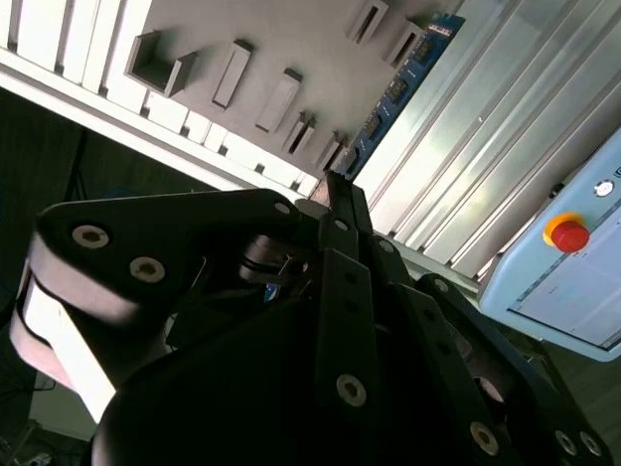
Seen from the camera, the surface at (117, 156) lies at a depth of 127.0 centimeters.
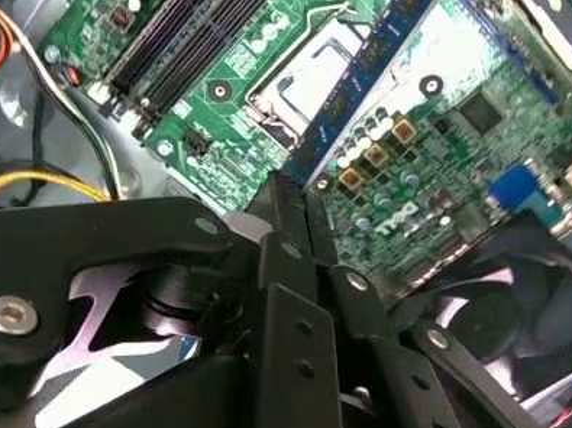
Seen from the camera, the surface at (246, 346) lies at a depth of 9.3 centimeters.
